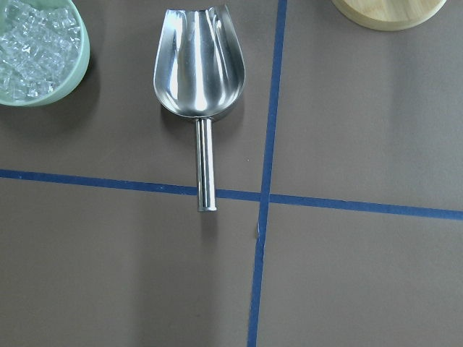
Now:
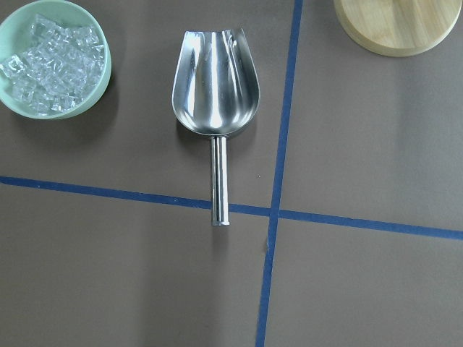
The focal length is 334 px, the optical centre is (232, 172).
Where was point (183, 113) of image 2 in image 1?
[166, 96]
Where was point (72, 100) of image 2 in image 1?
[49, 86]
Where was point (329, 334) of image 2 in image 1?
[324, 320]
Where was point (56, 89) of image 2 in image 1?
[33, 74]
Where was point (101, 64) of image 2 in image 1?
[78, 47]
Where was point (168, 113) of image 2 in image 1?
[152, 97]
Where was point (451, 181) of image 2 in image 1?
[447, 159]
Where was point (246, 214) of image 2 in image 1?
[235, 199]
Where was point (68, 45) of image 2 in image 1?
[43, 28]
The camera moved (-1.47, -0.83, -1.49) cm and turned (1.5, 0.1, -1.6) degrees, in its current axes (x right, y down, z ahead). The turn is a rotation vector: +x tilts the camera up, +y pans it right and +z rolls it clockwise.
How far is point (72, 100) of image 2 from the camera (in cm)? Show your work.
In image 1: (49, 86)
Lens distortion: small
Without the rotation = (49, 86) rotated by (-1.5, -0.1, 1.6) degrees = (52, 90)
Disparity in x = 52 - 72 = -20 px
Pixels from centre = 52 - 232 = -180 px
Depth = (focal length × move right - pixels from centre × move ahead) / disparity = (334 × (-1.47) - (-180) × (-1.49)) / (-20) = (-490.98 - 268.2) / (-20) = -759.18 / (-20) = 38.0 cm
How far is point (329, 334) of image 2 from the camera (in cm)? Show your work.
In image 1: (324, 320)
Lens distortion: small
Without the rotation = (324, 320) rotated by (-1.5, -0.1, 1.6) degrees = (320, 333)
Disparity in x = 320 - 329 = -9 px, too small to triangulate
Depth by eye ≈ 38.0 cm
